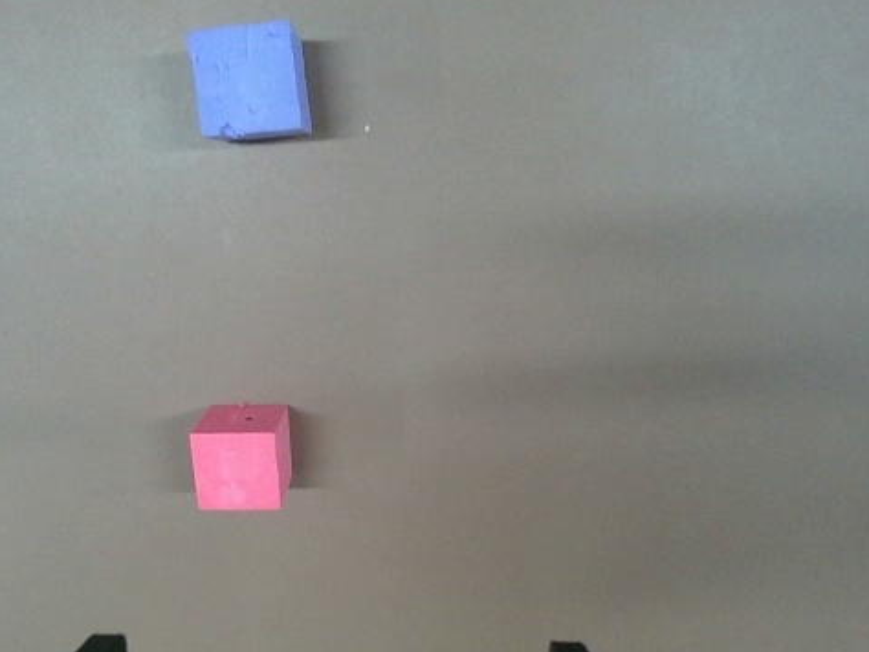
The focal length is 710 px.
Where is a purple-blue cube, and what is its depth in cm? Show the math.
Location: (250, 65)
Endpoints: (197, 88), (304, 75)
Span in pixels = √((304 - 197)² + (88 - 75)²) = 108 px
Real span ≈ 6.4 cm
Depth = focal length · real span / span in pixels = 710 · 6.4 / 108 = 42.1 cm
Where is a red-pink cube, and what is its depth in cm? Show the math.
Location: (241, 442)
Endpoints: (241, 405), (241, 510)
Span in pixels = 510 - 405 = 105 px
Real span ≈ 7.8 cm
Depth = focal length · real span / span in pixels = 710 · 7.8 / 105 = 52.7 cm
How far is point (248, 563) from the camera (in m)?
0.589
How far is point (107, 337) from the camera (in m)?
0.529
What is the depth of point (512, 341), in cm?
52.5
